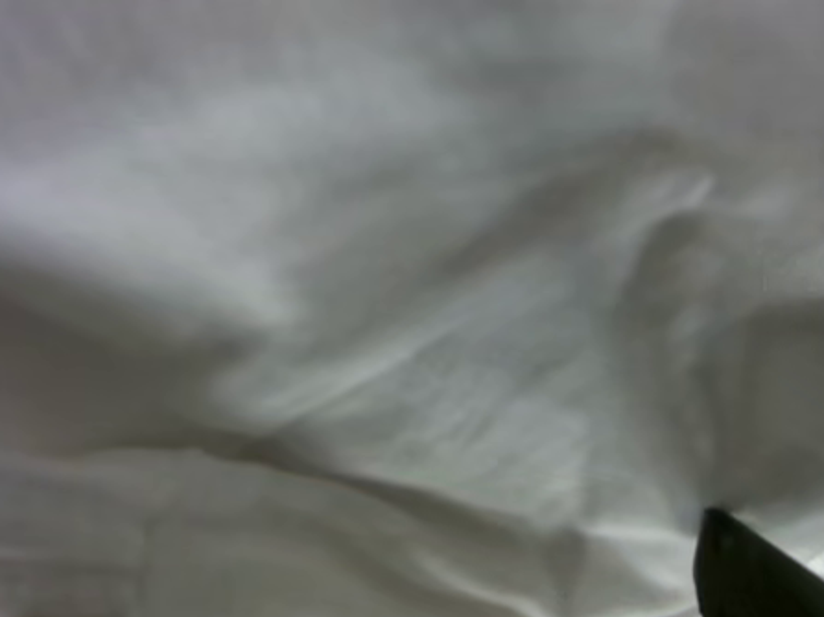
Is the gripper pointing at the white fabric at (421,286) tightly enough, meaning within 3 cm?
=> no
